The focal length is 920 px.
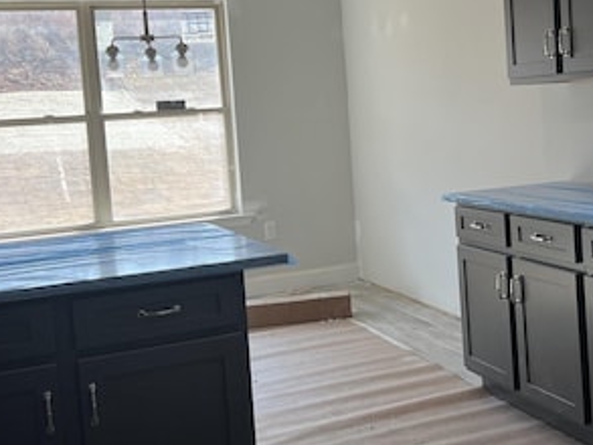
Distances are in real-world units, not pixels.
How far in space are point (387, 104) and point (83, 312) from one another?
146 inches

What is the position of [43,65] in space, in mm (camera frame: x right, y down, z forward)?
(-1575, -997, 6010)

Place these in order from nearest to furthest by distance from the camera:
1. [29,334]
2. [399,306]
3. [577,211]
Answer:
[29,334], [577,211], [399,306]

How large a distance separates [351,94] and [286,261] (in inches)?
162

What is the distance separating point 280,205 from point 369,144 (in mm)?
761

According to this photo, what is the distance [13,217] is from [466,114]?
295 centimetres

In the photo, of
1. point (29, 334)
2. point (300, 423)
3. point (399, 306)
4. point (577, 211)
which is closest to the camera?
point (29, 334)

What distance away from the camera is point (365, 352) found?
481cm

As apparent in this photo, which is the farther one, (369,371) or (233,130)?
(233,130)

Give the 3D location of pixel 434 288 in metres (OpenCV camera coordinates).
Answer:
(0.84, 0.40, 5.61)

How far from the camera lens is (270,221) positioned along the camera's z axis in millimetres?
6508

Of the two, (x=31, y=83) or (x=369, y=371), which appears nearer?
(x=369, y=371)

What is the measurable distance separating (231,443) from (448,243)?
2.88 meters

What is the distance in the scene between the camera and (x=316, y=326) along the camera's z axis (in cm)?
549

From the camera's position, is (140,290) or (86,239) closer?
(140,290)

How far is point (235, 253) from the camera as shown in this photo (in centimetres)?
274

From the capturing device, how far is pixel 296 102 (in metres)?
6.49

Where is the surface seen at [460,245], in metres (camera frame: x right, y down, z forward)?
(0.71, 0.10, 3.94)

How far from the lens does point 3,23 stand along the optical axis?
591cm

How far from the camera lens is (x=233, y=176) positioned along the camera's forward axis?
645cm

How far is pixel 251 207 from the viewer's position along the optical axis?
6463mm

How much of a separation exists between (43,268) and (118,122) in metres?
3.49

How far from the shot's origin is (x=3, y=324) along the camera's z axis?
251 centimetres
